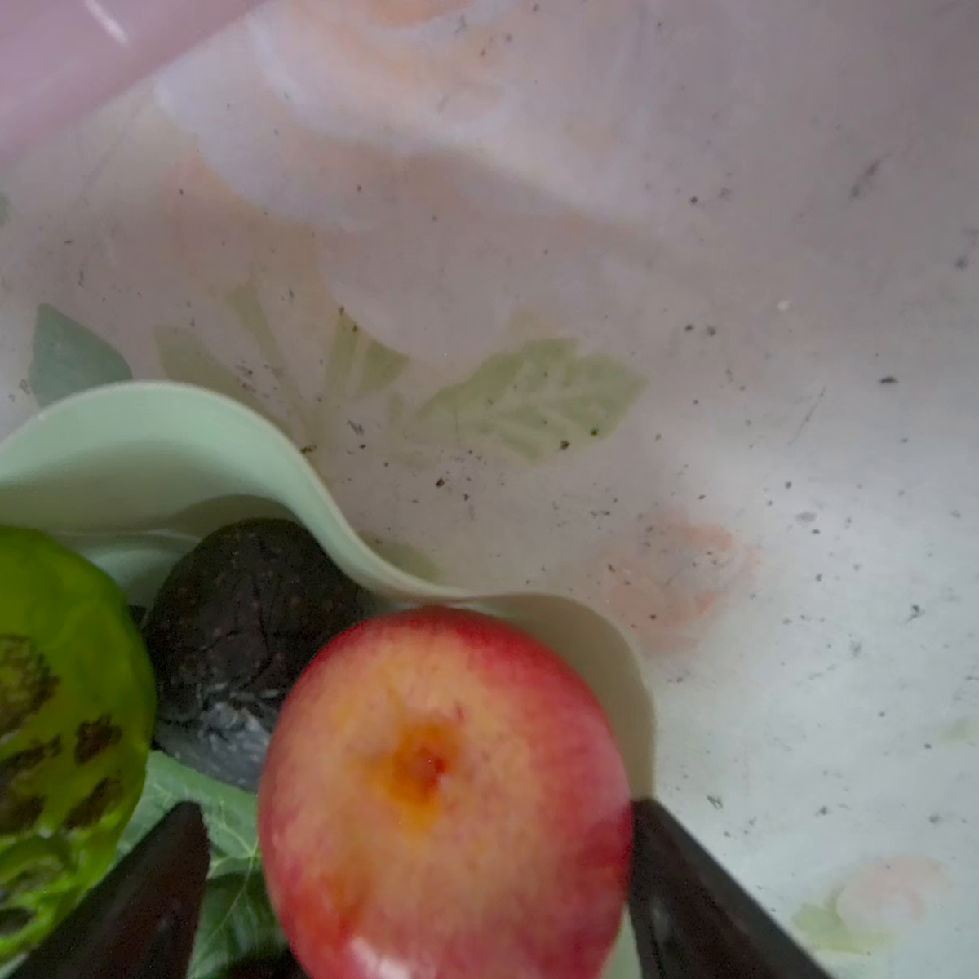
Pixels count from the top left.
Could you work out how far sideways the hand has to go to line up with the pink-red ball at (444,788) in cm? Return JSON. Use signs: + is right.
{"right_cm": 0.5}
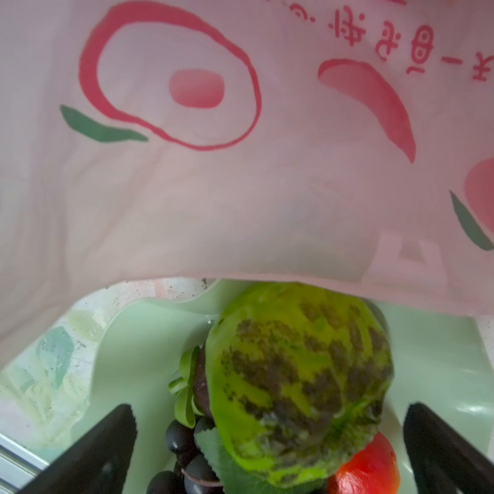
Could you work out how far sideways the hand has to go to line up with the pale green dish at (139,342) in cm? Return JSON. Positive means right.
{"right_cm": -6.1}
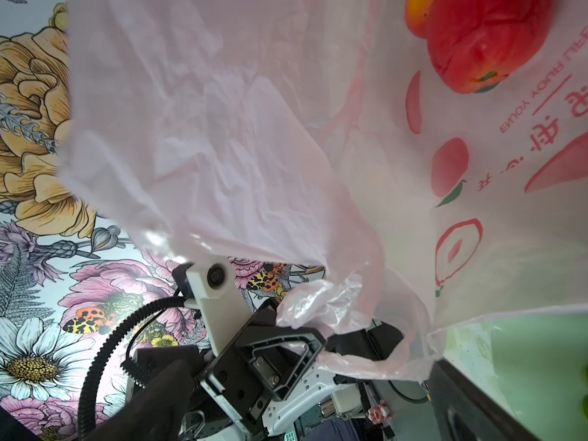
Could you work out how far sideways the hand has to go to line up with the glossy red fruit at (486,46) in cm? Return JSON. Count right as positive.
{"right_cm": 11.1}
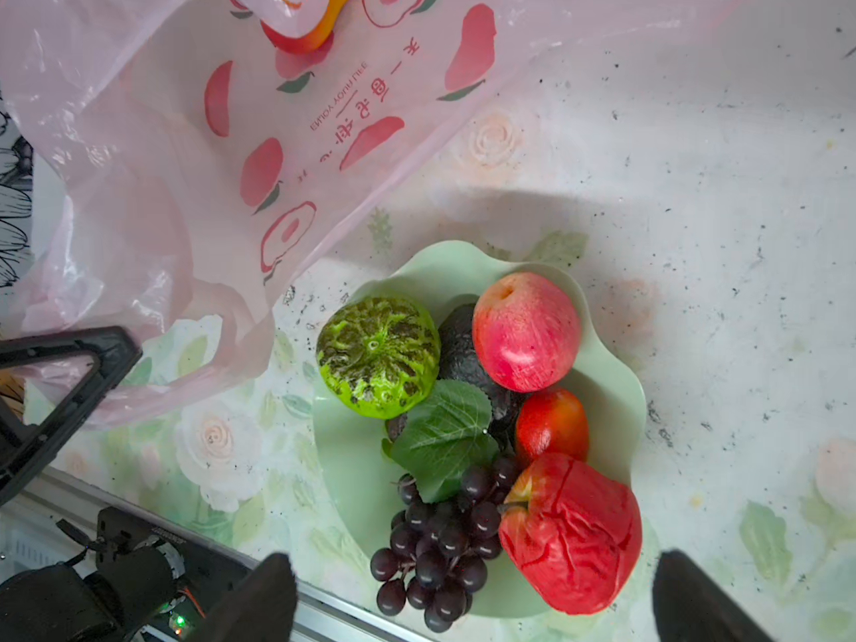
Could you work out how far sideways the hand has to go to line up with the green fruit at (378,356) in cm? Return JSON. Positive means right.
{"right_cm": -5.3}
